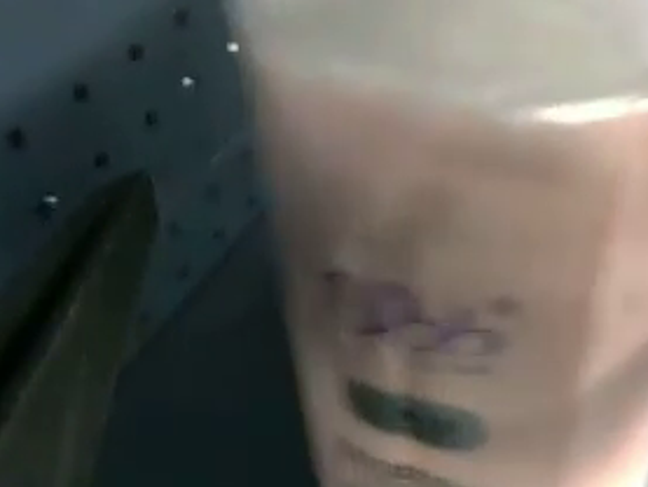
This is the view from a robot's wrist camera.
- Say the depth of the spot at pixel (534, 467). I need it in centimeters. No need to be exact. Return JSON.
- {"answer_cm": 13}
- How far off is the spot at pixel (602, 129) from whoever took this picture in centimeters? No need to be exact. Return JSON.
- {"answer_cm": 8}
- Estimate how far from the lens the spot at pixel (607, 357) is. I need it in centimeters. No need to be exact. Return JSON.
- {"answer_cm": 11}
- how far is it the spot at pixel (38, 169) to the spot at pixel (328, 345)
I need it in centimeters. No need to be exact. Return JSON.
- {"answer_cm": 13}
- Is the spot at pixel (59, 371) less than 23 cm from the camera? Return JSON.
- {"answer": true}
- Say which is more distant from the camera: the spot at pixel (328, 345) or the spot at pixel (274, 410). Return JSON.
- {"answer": "spot at pixel (274, 410)"}
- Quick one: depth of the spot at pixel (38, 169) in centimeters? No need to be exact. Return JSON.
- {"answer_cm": 22}
